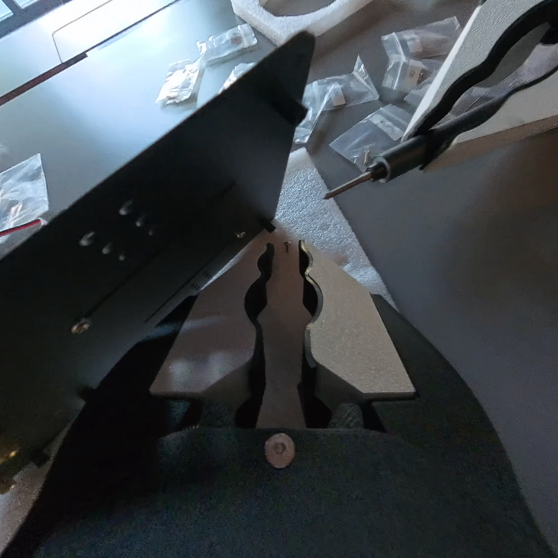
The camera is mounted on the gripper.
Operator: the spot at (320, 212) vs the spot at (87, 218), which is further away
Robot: The spot at (320, 212)
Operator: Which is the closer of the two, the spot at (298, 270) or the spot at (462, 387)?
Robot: The spot at (462, 387)
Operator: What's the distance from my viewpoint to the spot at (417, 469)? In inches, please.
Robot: 2 in
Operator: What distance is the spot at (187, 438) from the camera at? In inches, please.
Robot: 2 in
